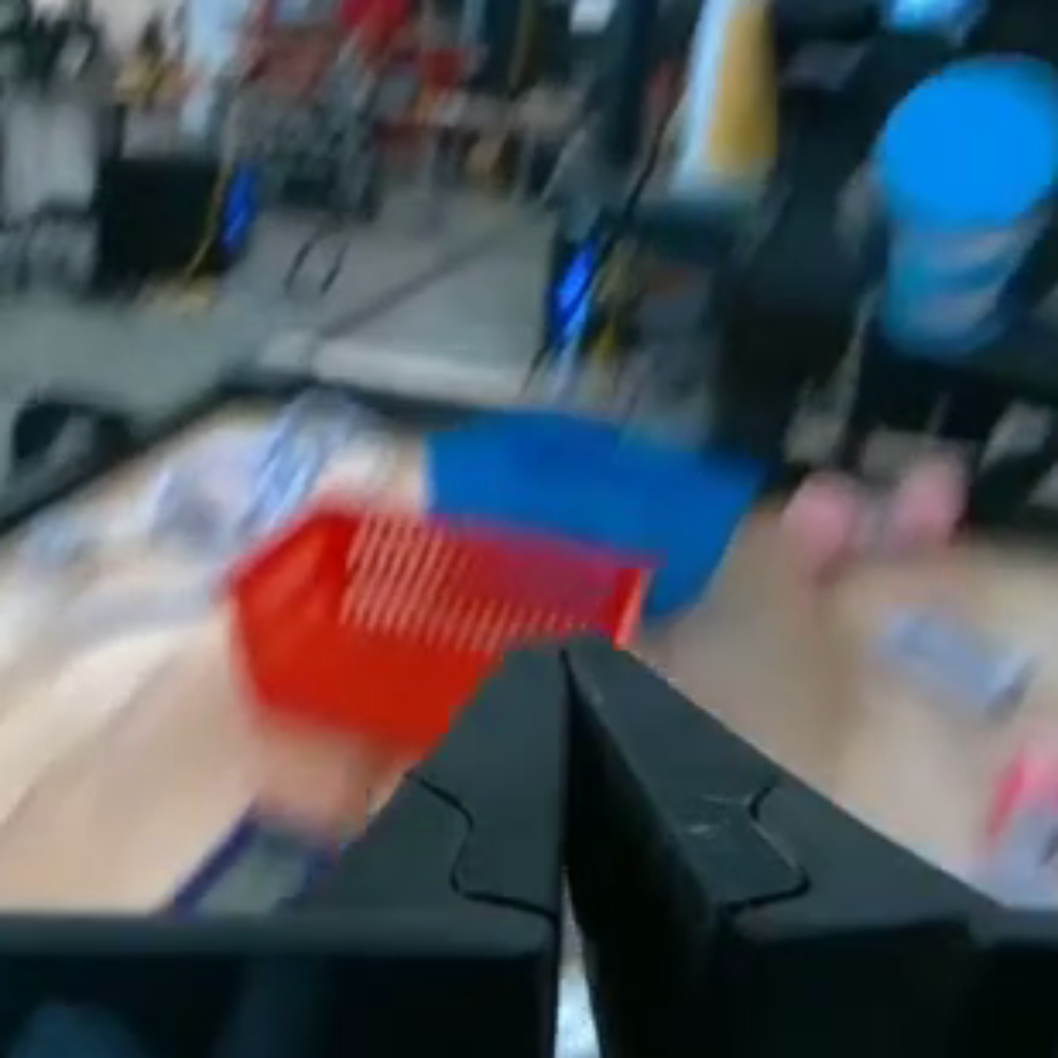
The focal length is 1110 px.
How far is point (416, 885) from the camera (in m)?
0.060
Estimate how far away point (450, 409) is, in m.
0.789
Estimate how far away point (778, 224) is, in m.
0.667
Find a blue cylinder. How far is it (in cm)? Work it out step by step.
Position in the image: (977, 142)
Edge pixels: (875, 167), (1034, 230)
Apparent span = sqrt((1034 - 875)^2 + (230 - 167)^2) = 171 px
True span ≈ 4.3 cm
Depth = focal length * true span / apparent span = 1110 * 4.3 / 171 = 27.9 cm
